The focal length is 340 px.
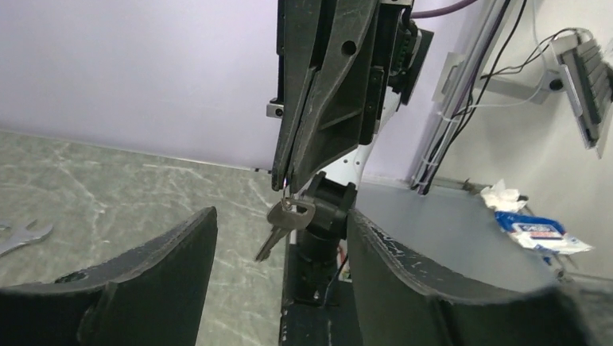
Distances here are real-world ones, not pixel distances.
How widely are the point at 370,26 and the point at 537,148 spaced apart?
1.004m

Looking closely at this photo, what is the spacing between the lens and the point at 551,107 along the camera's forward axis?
2.991 feet

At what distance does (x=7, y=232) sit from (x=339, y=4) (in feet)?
1.934

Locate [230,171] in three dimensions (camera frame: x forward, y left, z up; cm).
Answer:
(73.7, 16.3, 0.2)

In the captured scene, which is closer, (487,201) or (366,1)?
(366,1)

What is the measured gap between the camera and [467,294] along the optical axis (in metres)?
0.063

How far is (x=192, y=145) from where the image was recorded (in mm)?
784

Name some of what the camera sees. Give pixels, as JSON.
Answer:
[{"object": "silver key", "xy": [287, 213]}]

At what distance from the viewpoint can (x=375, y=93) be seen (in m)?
0.212

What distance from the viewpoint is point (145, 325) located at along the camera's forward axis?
7.5 centimetres

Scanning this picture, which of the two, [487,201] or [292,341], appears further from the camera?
[487,201]

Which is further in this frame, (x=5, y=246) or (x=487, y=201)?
(x=487, y=201)

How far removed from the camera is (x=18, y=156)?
645 millimetres

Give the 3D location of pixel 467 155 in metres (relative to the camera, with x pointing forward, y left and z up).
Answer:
(0.929, -0.429, 0.048)

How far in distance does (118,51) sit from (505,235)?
881mm

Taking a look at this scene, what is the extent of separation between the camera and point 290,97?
17.7cm

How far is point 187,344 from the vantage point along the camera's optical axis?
10.4 cm

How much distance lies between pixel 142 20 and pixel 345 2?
0.604 meters
